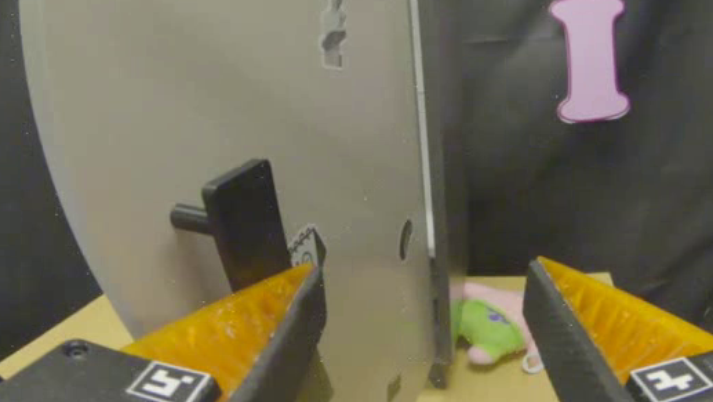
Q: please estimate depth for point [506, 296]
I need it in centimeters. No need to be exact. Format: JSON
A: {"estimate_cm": 84}
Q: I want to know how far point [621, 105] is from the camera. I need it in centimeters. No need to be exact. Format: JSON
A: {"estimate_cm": 94}
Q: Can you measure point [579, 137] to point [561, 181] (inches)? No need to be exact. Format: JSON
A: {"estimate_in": 6}
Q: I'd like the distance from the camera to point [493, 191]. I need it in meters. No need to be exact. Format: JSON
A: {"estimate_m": 1.13}
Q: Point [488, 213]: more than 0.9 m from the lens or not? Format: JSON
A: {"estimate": true}
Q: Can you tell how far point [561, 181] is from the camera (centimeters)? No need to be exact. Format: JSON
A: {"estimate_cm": 108}
